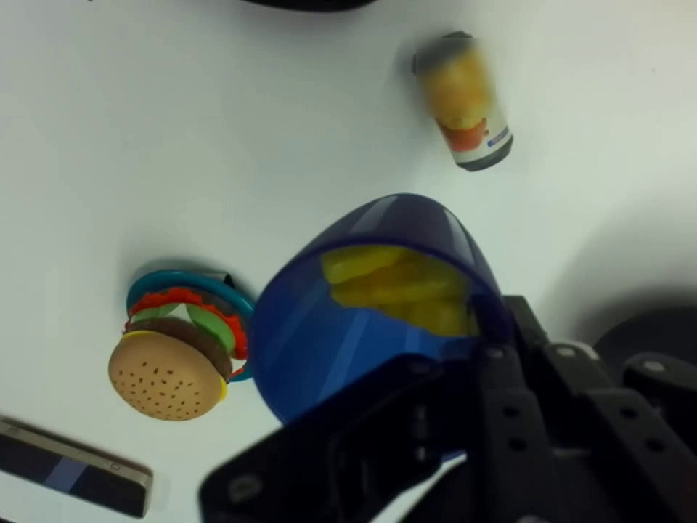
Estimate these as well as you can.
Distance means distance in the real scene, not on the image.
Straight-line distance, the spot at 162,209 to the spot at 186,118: 6 cm.
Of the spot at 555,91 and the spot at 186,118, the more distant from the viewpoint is the spot at 186,118.
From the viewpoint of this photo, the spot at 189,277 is 32 cm away.
